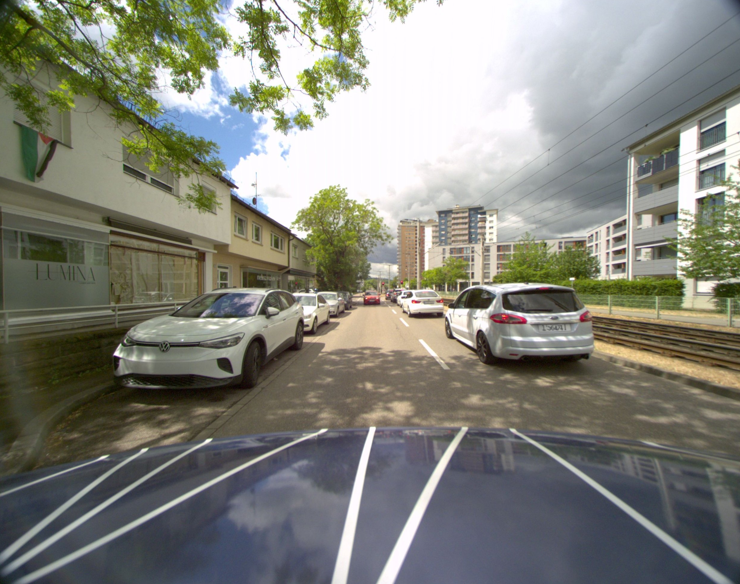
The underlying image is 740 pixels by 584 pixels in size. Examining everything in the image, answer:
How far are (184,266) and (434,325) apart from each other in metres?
11.3

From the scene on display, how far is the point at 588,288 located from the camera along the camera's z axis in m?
23.1

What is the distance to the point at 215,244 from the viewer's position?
543 inches

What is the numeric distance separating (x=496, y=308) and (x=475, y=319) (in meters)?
0.79

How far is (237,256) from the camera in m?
15.7

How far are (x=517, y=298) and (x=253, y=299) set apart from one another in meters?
5.07

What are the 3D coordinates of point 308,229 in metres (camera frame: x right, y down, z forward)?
(-6.12, -6.22, 27.41)

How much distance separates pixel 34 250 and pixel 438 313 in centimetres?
1524

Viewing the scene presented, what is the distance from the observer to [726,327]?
984cm

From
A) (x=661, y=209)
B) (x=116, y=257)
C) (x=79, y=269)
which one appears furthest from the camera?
(x=661, y=209)

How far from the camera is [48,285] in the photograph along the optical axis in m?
6.99

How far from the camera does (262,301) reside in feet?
18.2

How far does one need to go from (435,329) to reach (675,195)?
24.1m

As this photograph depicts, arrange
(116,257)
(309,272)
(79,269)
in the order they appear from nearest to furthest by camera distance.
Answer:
(79,269), (116,257), (309,272)

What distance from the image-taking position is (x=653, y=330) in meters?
11.2

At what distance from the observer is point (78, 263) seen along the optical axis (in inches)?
322

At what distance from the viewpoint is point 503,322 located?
4761 mm

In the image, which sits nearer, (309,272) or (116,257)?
(116,257)

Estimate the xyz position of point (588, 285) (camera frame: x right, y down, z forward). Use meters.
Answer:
(18.71, -0.55, 23.17)

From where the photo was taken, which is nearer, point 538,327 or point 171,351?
point 171,351

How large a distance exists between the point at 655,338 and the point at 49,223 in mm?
18539

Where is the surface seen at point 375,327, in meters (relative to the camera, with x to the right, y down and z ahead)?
(0.23, 1.56, 11.96)

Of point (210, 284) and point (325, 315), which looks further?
point (210, 284)
